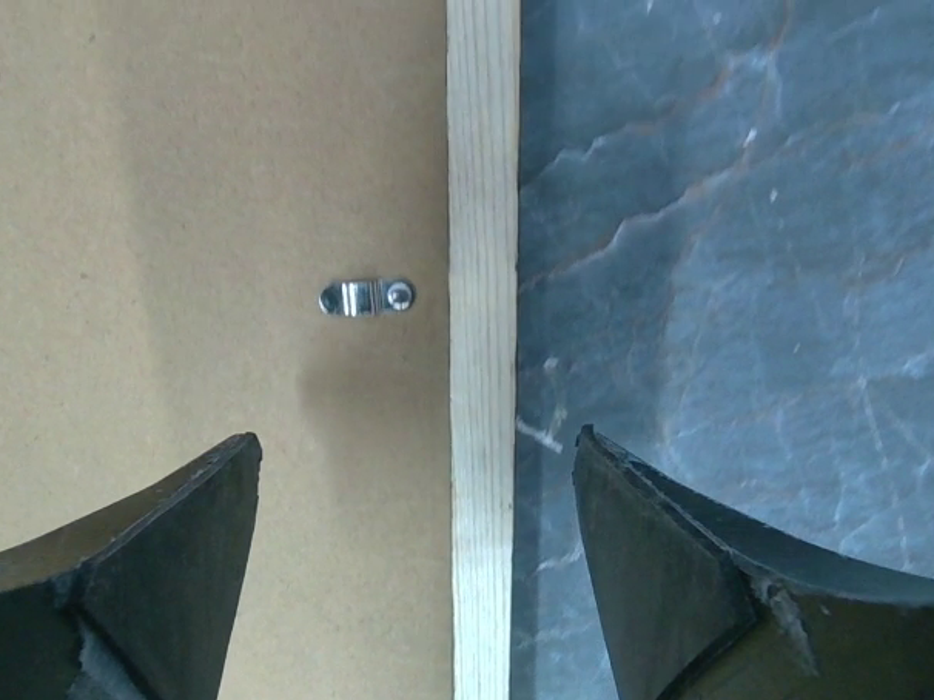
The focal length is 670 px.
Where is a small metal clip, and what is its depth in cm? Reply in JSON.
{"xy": [355, 296], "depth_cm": 16.5}
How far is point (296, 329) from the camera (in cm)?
17.0
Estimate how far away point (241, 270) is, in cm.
16.7
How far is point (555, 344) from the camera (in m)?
0.169
